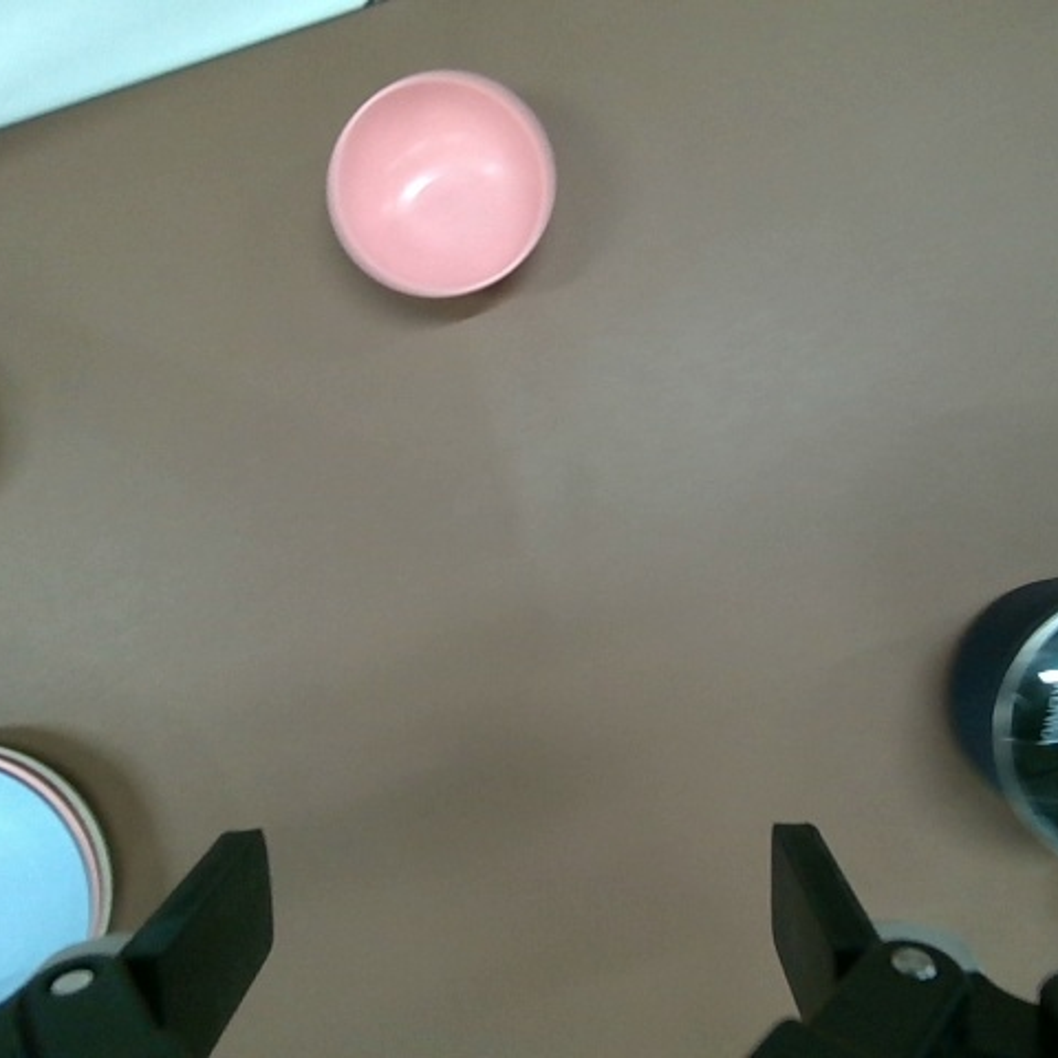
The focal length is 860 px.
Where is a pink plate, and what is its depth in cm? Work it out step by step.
Position in the image: (444, 164)
Edges: (360, 265), (520, 105)
Apparent span = √((520 - 360)² + (265 - 105)²) = 226 px
Actual span ≈ 14.4 cm
Distance = focal length × actual span / apparent span = 860 × 14.4 / 226 = 54.8 cm
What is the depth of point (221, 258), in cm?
57.6
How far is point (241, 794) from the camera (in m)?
0.59
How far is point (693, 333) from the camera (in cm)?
57.1
